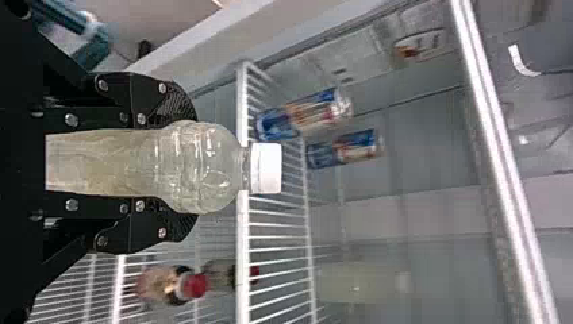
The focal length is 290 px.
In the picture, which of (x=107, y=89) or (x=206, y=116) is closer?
(x=107, y=89)

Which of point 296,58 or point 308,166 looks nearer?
point 296,58

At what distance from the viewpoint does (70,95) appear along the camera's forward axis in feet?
0.386

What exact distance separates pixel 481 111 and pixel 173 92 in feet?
0.811

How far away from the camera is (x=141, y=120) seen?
138mm

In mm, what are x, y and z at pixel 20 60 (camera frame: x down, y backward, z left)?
(-29, -85, 79)

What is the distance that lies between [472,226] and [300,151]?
0.333 metres

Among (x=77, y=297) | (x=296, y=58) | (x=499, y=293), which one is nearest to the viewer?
(x=296, y=58)

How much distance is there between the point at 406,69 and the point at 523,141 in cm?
24.0

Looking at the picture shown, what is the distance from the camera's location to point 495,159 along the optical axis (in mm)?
240

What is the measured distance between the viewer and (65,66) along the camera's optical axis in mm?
105

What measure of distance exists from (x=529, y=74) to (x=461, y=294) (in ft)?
1.337

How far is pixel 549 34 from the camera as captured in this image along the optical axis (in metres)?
0.456

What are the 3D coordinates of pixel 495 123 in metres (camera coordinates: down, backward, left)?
(-0.032, -0.247, -0.173)

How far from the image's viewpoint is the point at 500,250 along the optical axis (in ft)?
1.662

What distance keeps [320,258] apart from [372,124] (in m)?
0.322

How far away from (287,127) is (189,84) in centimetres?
22.6

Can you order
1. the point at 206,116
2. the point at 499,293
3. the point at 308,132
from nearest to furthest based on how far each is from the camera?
the point at 308,132
the point at 499,293
the point at 206,116

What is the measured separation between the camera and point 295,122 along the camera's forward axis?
1.285ft

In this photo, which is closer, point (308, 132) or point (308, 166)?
point (308, 132)

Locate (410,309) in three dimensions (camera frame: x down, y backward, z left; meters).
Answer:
(0.290, -0.565, -0.231)

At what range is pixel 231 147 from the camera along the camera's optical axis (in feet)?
0.510

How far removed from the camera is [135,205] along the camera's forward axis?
5.28 inches
